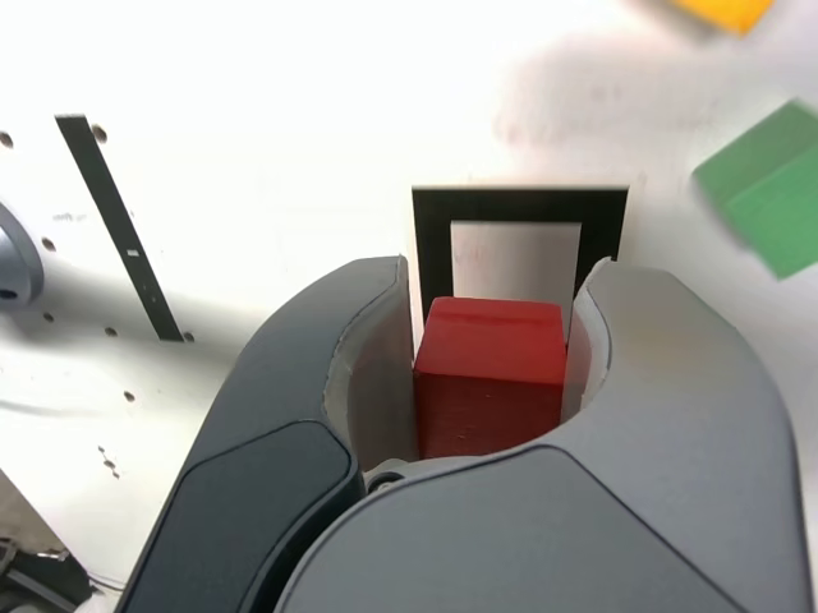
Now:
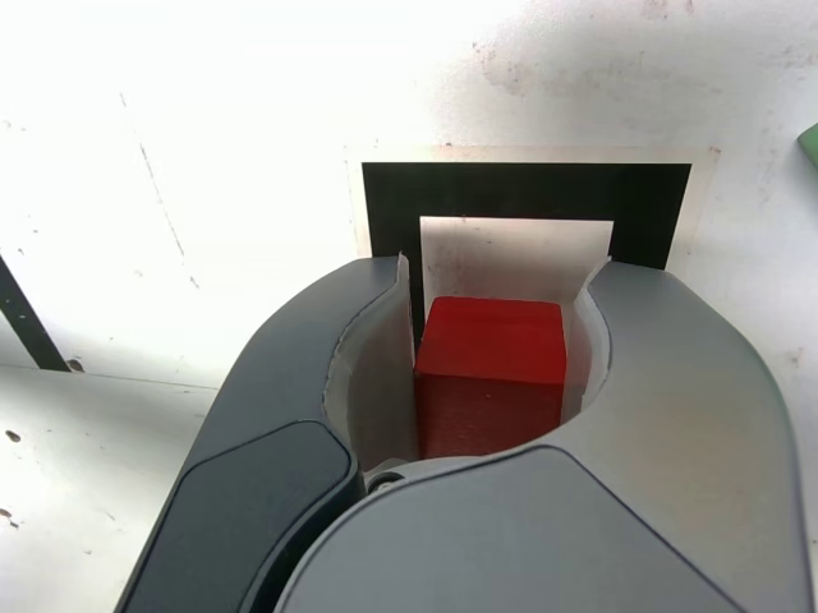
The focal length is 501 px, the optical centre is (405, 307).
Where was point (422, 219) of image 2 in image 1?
[452, 225]
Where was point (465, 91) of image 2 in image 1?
[480, 143]
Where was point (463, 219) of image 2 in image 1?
[479, 225]
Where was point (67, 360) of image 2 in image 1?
[182, 333]
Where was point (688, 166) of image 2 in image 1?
[625, 192]
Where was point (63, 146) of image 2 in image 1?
[205, 178]
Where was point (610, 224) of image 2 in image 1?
[579, 230]
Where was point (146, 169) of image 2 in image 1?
[262, 193]
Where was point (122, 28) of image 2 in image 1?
[257, 104]
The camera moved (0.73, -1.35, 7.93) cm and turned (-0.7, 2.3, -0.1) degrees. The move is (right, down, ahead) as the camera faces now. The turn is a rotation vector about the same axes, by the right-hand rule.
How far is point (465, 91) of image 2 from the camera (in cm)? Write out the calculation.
Match in image 1: (480, 143)
Lens distortion: small
Without the rotation = (480, 143) rotated by (0.7, -2.3, 0.1) degrees = (460, 137)
Disparity in y = 137 - 91 = 46 px
Pixels from centre = 137 - 307 = -170 px
Depth = (focal length · move down - pixels from centre · move ahead) / disparity = (501 · (-1.35) - (-170) · 7.93) / 46 = (-676.35 - (-1348.1)) / 46 = 671.75 / 46 = 14.6 cm
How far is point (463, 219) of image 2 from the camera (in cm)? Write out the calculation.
Match in image 1: (479, 225)
Lens distortion: small
Without the rotation = (479, 225) rotated by (0.7, -2.3, 0.1) degrees = (459, 219)
Disparity in x = 459 - 463 = -4 px, too small to triangulate
Depth ≈ 16.4 cm
